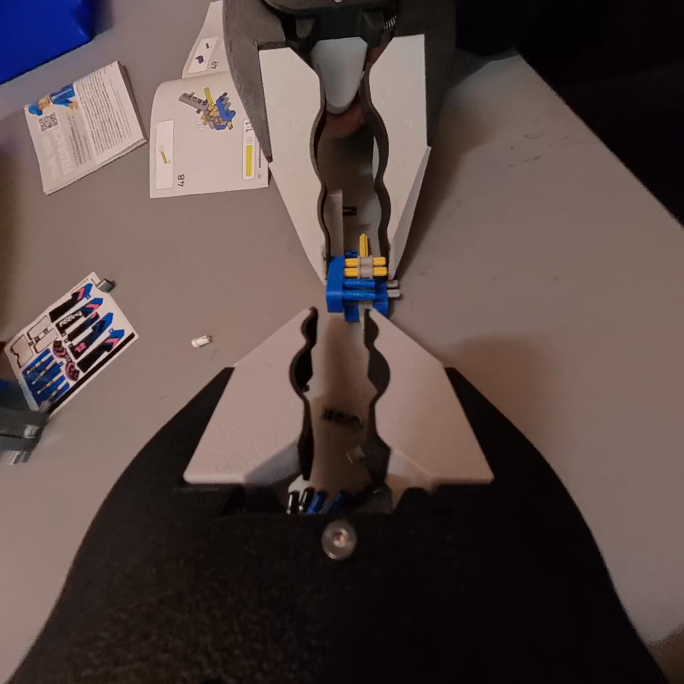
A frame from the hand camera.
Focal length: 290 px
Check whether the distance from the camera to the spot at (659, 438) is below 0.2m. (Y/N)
Y
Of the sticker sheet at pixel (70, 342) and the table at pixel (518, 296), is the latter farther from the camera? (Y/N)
N
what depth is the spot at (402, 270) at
About 175mm
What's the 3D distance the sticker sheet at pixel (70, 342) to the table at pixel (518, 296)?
About 295mm
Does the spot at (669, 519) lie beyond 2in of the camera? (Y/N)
Y
